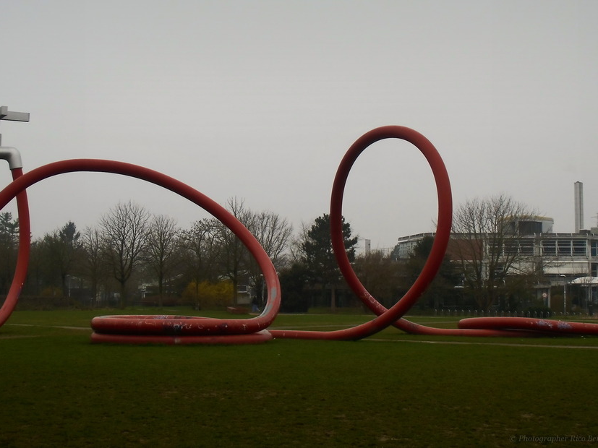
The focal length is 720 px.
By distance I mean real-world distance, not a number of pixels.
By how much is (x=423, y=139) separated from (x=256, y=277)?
41.7m

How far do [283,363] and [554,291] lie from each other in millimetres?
49751

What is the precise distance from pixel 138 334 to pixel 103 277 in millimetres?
48737

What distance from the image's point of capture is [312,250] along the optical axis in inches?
2421

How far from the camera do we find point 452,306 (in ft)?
190

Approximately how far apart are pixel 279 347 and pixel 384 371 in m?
5.08

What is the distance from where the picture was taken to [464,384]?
11.0 metres

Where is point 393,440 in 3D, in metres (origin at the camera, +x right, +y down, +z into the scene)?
(0.97, 2.23, 7.39)

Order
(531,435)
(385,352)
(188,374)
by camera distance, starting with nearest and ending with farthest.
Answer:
1. (531,435)
2. (188,374)
3. (385,352)

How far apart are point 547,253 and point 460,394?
69.4m

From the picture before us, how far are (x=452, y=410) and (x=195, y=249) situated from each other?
49.8 m

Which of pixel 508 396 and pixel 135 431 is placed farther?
pixel 508 396

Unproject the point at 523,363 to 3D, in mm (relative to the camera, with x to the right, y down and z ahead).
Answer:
(4380, 2721, 14058)

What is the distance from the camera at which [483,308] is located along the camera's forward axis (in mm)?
52453

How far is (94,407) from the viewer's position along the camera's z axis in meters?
8.91

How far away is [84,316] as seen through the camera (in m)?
38.4

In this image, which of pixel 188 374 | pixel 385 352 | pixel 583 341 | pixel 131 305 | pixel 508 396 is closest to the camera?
pixel 508 396

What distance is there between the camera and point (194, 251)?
202 feet

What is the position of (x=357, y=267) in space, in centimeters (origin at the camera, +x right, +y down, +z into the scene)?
(483, 361, 5917)

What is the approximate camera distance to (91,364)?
13055 millimetres

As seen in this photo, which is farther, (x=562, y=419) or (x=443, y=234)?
(x=443, y=234)

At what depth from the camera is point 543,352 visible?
16490 millimetres

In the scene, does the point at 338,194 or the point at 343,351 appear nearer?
the point at 343,351
